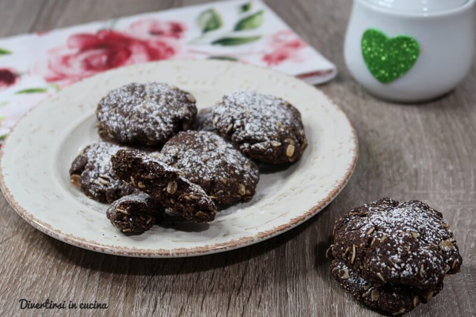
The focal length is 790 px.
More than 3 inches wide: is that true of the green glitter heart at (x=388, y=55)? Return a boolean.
False
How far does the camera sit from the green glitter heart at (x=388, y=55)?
From where the picture was taken, the green glitter heart at (x=388, y=55) is about 52.5 centimeters away.
